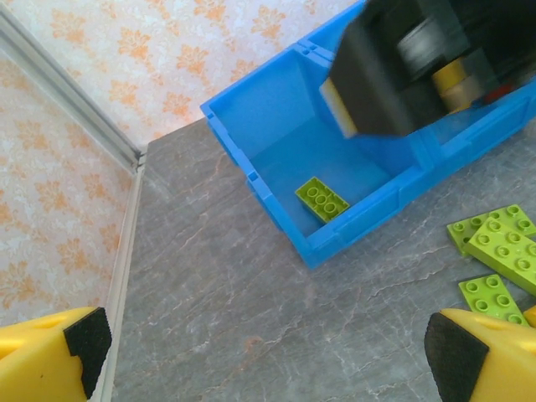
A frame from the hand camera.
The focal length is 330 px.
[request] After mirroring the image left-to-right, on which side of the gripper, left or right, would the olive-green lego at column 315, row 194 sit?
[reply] left
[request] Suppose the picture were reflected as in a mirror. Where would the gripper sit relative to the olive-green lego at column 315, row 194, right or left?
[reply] right
